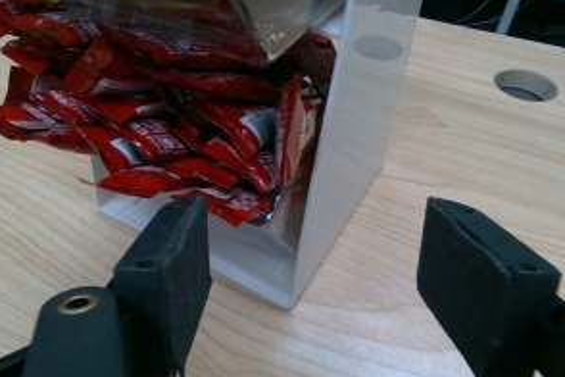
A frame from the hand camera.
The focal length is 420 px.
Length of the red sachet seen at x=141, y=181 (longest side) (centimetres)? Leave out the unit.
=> 2.9
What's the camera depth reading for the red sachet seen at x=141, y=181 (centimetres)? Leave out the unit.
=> 14.0
